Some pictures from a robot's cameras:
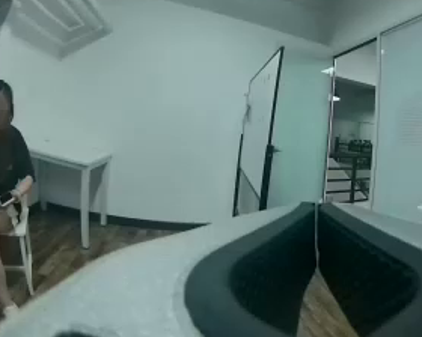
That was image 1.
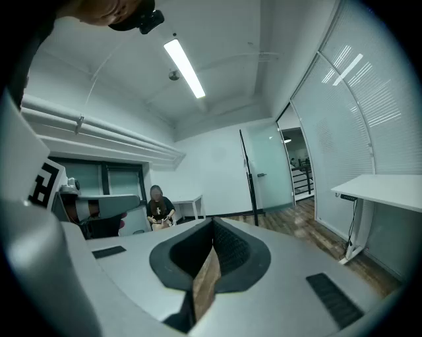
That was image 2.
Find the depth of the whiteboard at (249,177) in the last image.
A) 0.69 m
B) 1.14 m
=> B)
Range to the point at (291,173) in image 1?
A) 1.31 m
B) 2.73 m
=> B)
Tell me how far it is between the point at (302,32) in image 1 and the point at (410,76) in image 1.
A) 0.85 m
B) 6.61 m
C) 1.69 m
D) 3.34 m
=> C)
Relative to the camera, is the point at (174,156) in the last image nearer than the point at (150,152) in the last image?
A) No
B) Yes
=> A)
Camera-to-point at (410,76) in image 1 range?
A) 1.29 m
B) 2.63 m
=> A)
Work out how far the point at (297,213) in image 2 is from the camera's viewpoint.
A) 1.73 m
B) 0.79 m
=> A)
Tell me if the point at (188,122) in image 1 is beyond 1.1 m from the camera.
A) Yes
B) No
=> A)
